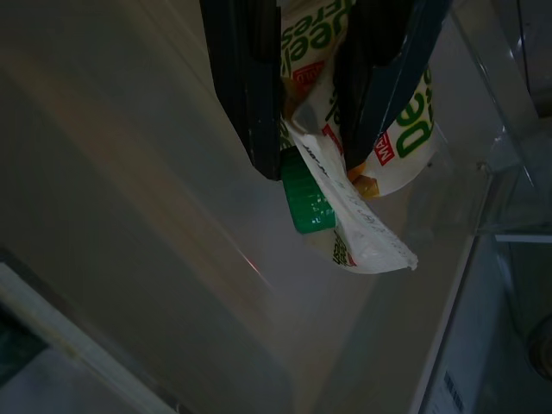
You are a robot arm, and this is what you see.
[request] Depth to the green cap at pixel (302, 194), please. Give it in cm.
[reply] 9.5
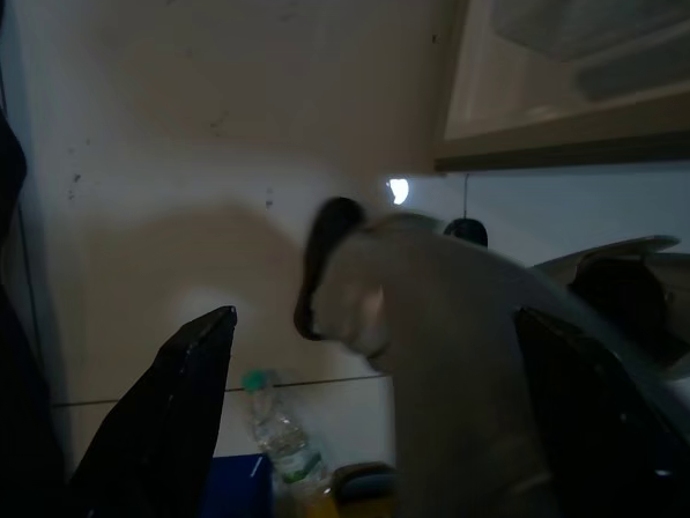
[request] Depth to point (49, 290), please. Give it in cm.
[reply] 55.3
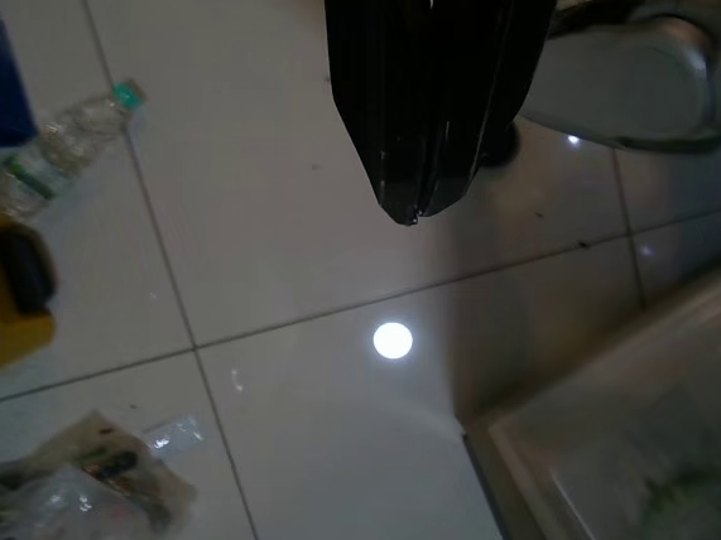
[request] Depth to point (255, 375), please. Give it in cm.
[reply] 62.8
